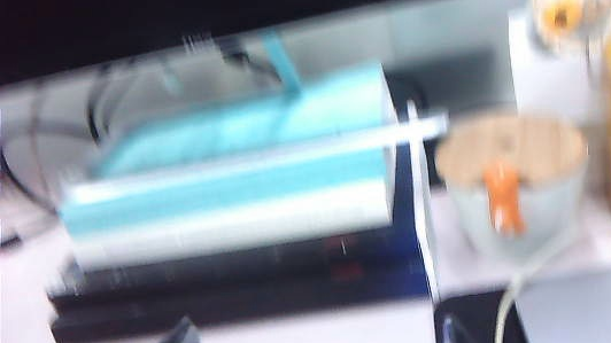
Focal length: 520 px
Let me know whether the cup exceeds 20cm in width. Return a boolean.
False
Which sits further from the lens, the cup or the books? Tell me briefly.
It's the books.
